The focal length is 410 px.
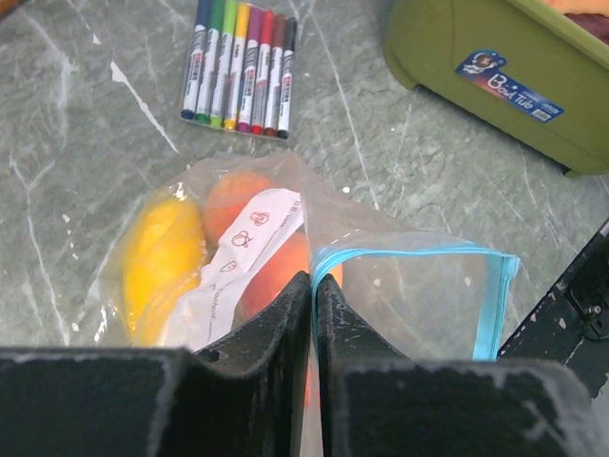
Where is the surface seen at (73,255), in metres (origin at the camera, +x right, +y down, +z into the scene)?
(-0.171, 0.020, 0.316)

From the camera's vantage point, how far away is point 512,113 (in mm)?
434

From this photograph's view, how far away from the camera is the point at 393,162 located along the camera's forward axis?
0.431m

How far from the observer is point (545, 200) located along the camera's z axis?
1.596 ft

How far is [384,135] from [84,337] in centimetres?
33.1

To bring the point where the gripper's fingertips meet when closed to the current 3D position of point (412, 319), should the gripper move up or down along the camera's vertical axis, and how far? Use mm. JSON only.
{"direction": "down", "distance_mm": 68}

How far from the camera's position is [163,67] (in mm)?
383

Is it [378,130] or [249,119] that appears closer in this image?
[249,119]

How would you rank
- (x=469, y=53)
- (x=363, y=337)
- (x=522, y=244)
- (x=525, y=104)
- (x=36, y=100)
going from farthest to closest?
(x=522, y=244)
(x=525, y=104)
(x=469, y=53)
(x=36, y=100)
(x=363, y=337)

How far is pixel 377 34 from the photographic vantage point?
0.478 meters

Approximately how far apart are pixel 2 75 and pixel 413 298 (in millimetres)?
395

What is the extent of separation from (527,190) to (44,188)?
1.625 feet

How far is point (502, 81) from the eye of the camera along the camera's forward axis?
39.6 centimetres

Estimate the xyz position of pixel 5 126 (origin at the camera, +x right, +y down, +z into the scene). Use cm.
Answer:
(-22.8, -7.8, 32.7)

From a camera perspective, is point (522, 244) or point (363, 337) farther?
point (522, 244)

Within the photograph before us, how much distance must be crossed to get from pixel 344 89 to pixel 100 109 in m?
0.236

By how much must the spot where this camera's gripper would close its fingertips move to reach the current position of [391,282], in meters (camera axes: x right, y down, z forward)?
(0.080, 0.033, 0.240)

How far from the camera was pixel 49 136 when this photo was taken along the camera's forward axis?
33.5 cm

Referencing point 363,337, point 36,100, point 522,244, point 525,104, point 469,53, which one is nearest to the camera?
point 363,337

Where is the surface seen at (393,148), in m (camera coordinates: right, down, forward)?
(0.096, -0.086, 0.436)

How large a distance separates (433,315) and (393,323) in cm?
4.6

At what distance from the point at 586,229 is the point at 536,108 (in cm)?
19.0

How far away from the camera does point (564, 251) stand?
472 millimetres

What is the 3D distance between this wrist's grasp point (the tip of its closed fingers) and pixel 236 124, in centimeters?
26.2

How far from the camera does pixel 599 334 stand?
441 millimetres

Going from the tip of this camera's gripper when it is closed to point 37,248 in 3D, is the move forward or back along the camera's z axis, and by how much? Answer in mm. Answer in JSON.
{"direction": "forward", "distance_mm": 160}

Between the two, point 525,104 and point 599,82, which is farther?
point 525,104
